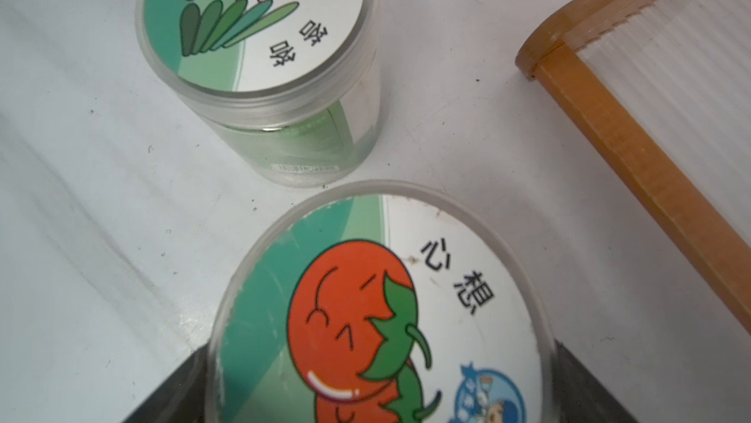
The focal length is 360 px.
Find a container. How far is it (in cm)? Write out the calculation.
Location: (383, 346)
Edges: (212, 333), (550, 333)
Size in the image = 550 - 212 = 338 px
True size ≈ 7.6 cm
Depth = focal length · true size / size in the image = 360 · 7.6 / 338 = 8.1 cm
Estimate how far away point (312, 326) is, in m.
0.080
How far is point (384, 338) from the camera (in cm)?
7.9
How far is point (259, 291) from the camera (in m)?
0.083
